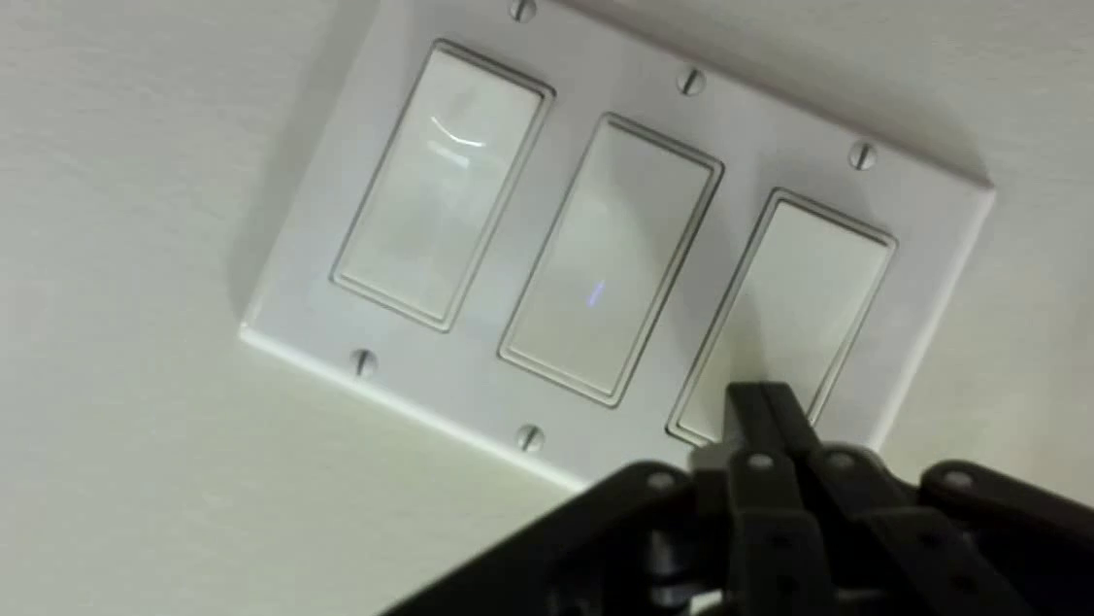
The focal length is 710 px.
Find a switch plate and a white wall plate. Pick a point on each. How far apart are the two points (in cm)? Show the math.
Switch plate: pixel (442, 377), depth ≈ 18.5 cm
White wall plate: pixel (588, 241), depth ≈ 18.4 cm
Difference in the image plane ≈ 5.2 cm
Depth difference = 18.5 − 18.4 = 0.1 cm
Distance = √(difference in the image plane² + depth difference²) = √(5.2² + 0.1²) = 5.2 cm
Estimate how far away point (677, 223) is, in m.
0.18
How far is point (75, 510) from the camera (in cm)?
18.9
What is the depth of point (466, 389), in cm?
18.5
